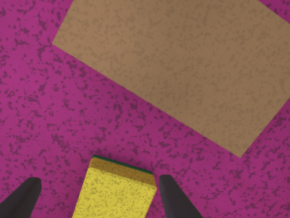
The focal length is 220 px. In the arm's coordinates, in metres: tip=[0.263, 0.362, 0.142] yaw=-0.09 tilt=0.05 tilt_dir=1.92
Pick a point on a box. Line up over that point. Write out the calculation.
Box: pixel (189, 48)
Going straight down, the gripper lands at: (112, 115)
Gap right in the picture ≈ 0.064 m
Gap up in the picture ≈ 0.065 m
Picture right, in the arm's axes = (cos(yaw), sin(yaw)) = (cos(-0.09), sin(-0.09)) = (0.996, -0.090)
Picture up, in the arm's axes = (-sin(yaw), cos(yaw)) = (0.090, 0.996)
Move = gap right * picture right + gap up * picture up = 0.064 * (0.996, -0.090) + 0.065 * (0.090, 0.996) = (0.070, 0.059) m
Goal = tip + move = (0.263, 0.362) + (0.070, 0.059) = (0.333, 0.421) m
Length of the move = sqrt(0.070^2 + 0.059^2) = 0.092 m
Lined up already (within 0.02 m)? 0.092 >= 0.02, so no
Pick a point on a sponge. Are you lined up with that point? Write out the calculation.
Sponge: pixel (110, 206)
Going straight down, the gripper lands at: (112, 115)
Gap right in the picture ≈ -0.001 m
Gap up in the picture ≈ -0.085 m
Picture right, in the arm's axes = (cos(yaw), sin(yaw)) = (cos(-0.09), sin(-0.09)) = (0.996, -0.090)
Picture up, in the arm's axes = (-sin(yaw), cos(yaw)) = (0.090, 0.996)
Move = gap right * picture right + gap up * picture up = -0.001 * (0.996, -0.090) + (-0.085) * (0.090, 0.996) = (-0.009, -0.085) m
Goal = tip + move = (0.263, 0.362) + (-0.009, -0.085) = (0.254, 0.277) m
Length of the move = sqrt((-0.009)^2 + (-0.085)^2) = 0.085 m
Lined up (within 0.02 m)? 0.085 >= 0.02, so no
